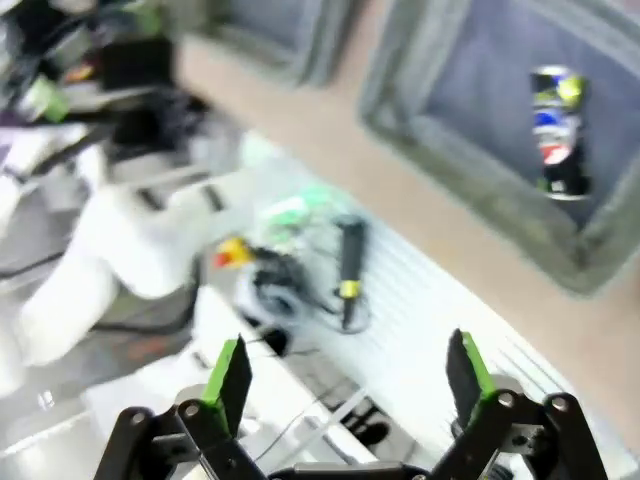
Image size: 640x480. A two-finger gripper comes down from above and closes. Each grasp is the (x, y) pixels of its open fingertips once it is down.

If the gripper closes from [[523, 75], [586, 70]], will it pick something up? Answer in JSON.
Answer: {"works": false, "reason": "off_balance"}

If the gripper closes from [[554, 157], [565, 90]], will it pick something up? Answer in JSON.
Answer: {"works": false, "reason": "too_narrow"}

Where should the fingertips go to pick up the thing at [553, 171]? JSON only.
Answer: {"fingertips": [[530, 130], [593, 131]]}

